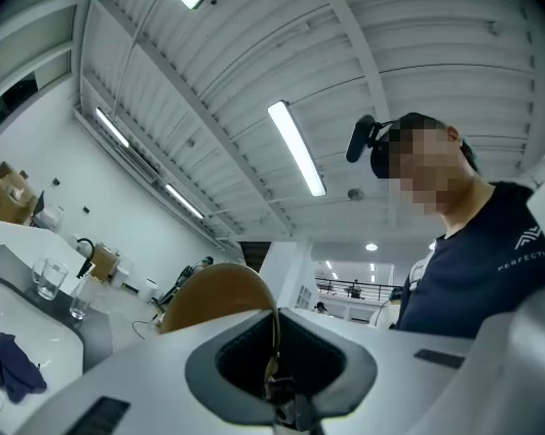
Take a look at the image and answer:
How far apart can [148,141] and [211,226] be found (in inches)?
112.17

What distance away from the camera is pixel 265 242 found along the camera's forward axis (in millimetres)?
4012

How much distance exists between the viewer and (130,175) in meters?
3.27

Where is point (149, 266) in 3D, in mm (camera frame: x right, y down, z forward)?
(-3341, 1252, 3399)

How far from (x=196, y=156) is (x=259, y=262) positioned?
3.20m

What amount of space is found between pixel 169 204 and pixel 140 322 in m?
3.15

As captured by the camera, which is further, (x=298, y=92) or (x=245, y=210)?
(x=245, y=210)

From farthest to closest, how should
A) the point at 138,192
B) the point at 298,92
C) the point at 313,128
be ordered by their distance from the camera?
1. the point at 138,192
2. the point at 313,128
3. the point at 298,92

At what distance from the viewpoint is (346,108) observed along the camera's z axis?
4.521 feet

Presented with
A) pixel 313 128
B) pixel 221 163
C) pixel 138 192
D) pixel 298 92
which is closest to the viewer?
pixel 298 92

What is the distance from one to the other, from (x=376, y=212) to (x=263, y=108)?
2.20m

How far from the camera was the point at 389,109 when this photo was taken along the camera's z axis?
1193mm

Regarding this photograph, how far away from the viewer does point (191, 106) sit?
1704mm

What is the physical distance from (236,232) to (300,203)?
2.19m

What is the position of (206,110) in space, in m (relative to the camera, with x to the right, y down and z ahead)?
(-0.902, -1.524, 1.881)

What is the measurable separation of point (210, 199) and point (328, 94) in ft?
10.71

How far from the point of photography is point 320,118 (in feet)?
5.16

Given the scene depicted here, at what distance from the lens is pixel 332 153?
1.84 m

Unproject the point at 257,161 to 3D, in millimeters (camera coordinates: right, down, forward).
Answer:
(-237, -877, 2373)

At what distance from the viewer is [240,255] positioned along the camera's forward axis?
16.180ft

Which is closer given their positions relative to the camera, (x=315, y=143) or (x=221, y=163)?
(x=315, y=143)

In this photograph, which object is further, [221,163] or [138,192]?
[138,192]

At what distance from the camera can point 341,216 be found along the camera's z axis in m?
2.61
